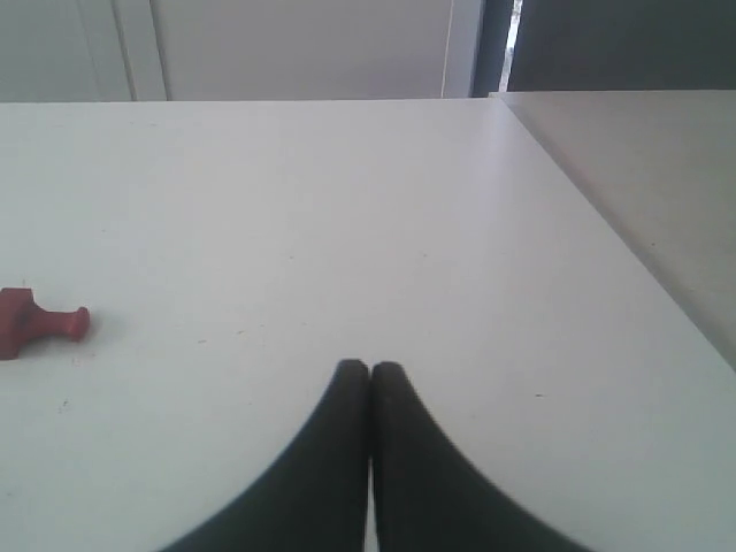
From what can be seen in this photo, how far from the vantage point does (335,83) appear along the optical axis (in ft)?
3.072

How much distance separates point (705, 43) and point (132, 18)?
2.822 ft

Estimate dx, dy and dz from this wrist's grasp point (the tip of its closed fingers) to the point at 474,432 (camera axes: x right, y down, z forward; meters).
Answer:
(0.056, 0.064, 0.186)

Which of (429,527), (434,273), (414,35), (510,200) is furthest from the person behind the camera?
(414,35)

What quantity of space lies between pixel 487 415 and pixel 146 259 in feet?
0.901

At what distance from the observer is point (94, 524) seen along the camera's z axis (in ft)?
0.859

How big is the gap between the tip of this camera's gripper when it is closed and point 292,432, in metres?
0.199

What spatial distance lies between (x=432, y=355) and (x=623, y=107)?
0.544 meters

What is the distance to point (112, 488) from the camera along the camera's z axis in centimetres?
27.7

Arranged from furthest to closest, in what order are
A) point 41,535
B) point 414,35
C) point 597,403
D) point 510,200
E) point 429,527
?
point 414,35 → point 510,200 → point 597,403 → point 41,535 → point 429,527

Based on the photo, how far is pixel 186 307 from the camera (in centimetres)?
38.7

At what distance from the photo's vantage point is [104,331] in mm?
367

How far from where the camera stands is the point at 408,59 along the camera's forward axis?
0.924 metres

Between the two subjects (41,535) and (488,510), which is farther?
(41,535)

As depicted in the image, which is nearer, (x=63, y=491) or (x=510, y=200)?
(x=63, y=491)

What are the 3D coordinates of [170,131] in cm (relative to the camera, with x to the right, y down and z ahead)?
(-21.5, -13.1, 62.6)

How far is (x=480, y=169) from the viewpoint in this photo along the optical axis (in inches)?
22.20

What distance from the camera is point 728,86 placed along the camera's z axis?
89.0 cm

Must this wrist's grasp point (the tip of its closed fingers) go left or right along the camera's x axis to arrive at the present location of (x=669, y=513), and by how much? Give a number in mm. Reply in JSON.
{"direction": "right", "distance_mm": 141}

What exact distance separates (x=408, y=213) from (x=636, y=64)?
619 millimetres

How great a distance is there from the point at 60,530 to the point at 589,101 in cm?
73.0

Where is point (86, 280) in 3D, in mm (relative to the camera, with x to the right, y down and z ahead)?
(-201, 21, 411)

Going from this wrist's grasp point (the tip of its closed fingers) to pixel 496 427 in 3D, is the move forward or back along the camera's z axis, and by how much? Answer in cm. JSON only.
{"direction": "forward", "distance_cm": 18.9}

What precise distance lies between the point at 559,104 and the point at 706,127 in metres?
0.172

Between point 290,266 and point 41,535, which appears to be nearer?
point 41,535

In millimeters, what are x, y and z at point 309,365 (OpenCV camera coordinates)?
(-35, 69, 345)

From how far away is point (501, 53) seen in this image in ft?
3.060
